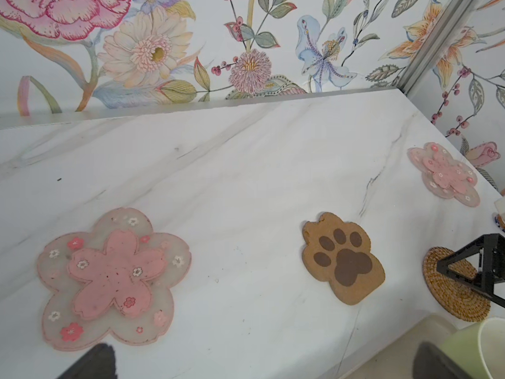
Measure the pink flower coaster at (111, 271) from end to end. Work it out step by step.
True size ~ 14.1 cm
Edges: (109, 211), (120, 340)
Size in the image = sqrt((120 - 109)**2 + (340 - 211)**2) = 129 px
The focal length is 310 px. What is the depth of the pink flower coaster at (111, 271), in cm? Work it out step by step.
Depth = focal length * true size / size in the image = 310 * 14.1 / 129 = 33.9 cm
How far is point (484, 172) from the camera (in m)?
0.717
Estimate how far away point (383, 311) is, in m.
0.402
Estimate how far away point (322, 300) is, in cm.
38.7
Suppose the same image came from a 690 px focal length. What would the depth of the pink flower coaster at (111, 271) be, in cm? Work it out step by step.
Depth = focal length * true size / size in the image = 690 * 14.1 / 129 = 75.4 cm
